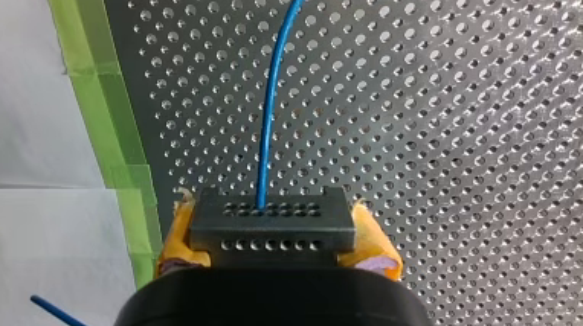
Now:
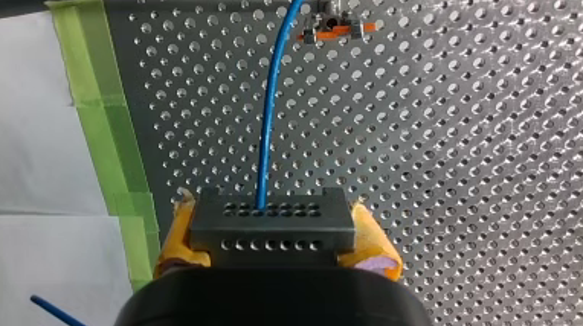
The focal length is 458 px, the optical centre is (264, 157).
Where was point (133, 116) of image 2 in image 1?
[128, 85]
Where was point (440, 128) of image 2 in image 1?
[446, 95]
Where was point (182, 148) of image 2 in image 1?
[179, 118]
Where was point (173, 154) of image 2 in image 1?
[170, 124]
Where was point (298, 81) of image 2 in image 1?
[299, 46]
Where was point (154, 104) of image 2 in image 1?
[150, 72]
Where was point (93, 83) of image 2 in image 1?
[86, 49]
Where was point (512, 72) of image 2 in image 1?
[522, 35]
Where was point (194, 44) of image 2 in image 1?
[190, 8]
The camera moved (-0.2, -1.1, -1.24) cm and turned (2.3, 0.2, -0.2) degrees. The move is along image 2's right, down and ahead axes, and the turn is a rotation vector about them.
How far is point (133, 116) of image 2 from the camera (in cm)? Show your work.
Same point in image 1: (128, 85)
Lens distortion: small
Corrected for the turn = (128, 85) rotated by (-2.3, -0.2, 0.2) degrees = (127, 103)
Parallax in y = 103 - 116 = -13 px
Pixels from centre = 103 - 157 = -54 px
Depth = (focal length * move down - pixels from centre * move ahead) / parallax = (458 * (-1.1) - (-54) * (-1.24)) / (-13) = (-503.8 - 66.96) / (-13) = -570.76 / (-13) = 43.9 cm
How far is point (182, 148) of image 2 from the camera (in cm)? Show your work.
Same point in image 1: (179, 118)
Lens distortion: small
Corrected for the turn = (179, 118) rotated by (-2.3, -0.2, 0.2) degrees = (178, 136)
Parallax in y = 136 - 148 = -12 px
Pixels from centre = 136 - 157 = -21 px
Depth = (focal length * move down - pixels from centre * move ahead) / parallax = (458 * (-1.1) - (-21) * (-1.24)) / (-12) = (-503.8 - 26.04) / (-12) = -529.84 / (-12) = 44.2 cm
